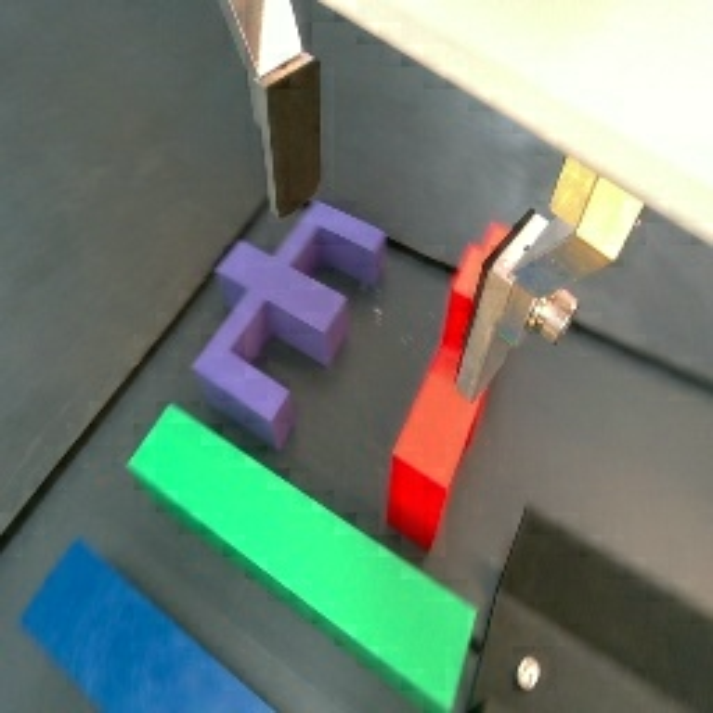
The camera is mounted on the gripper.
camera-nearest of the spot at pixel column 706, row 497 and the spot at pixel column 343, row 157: The spot at pixel column 706, row 497
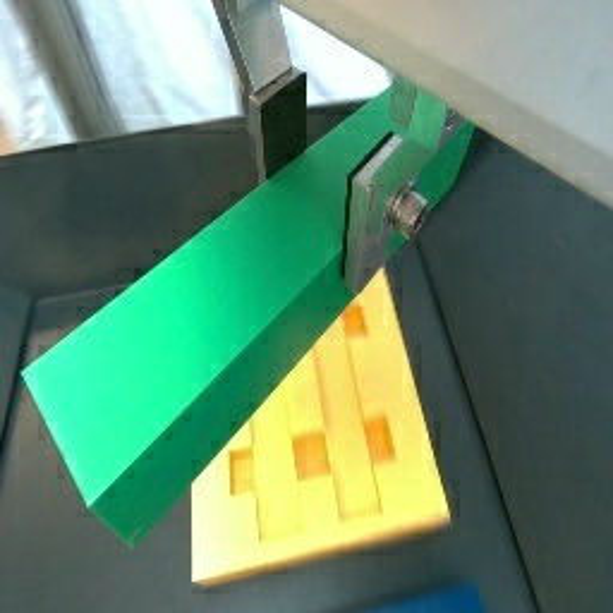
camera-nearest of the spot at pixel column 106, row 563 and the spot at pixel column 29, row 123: The spot at pixel column 106, row 563
